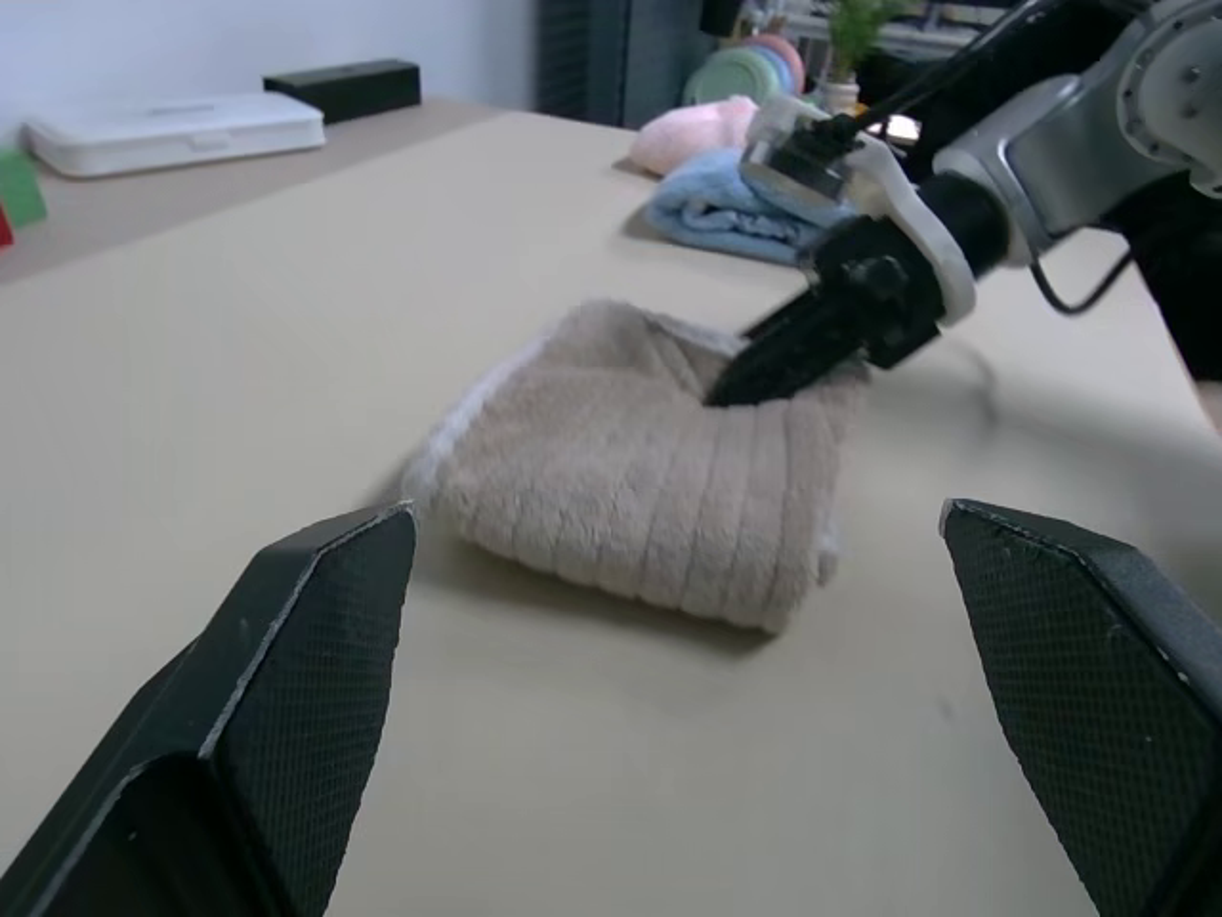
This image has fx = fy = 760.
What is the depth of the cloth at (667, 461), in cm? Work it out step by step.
Physical size ≈ 12.4 cm
Edge pixels: (457, 407), (836, 505)
Apparent size = √((836 - 457)² + (505 - 407)²) = 391 px
Distance = focal length · physical size / apparent size = 760 · 12.4 / 391 = 24.1 cm
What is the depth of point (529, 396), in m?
0.261
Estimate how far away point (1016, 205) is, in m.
0.291
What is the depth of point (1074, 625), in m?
0.073
